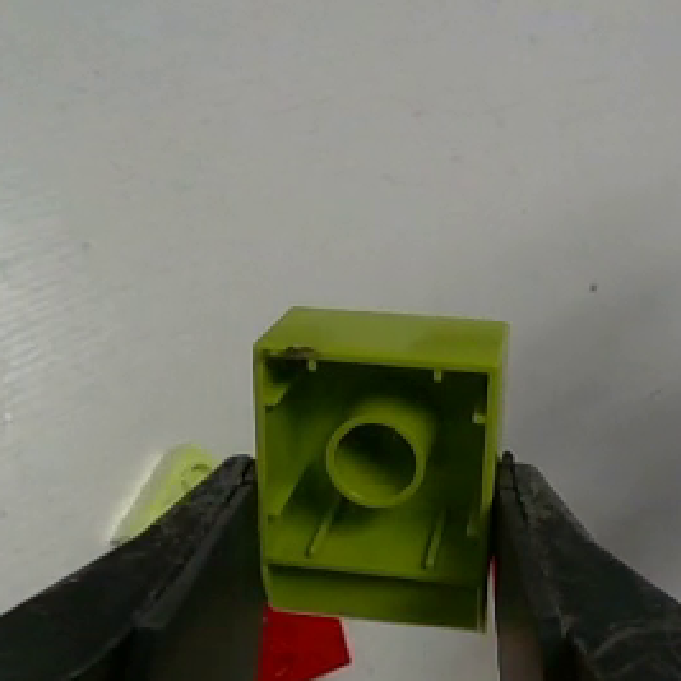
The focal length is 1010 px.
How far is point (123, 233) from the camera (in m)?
0.31
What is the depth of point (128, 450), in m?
0.30
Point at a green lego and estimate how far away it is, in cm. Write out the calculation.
Pixel: (376, 406)
Opposite edges: (360, 614), (384, 314)
Size in the image = sqrt((384 - 360)**2 + (614 - 314)**2) = 301 px
Actual size ~ 4.1 cm
Depth = focal length * actual size / size in the image = 1010 * 4.1 / 301 = 13.8 cm
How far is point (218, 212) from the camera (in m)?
0.33
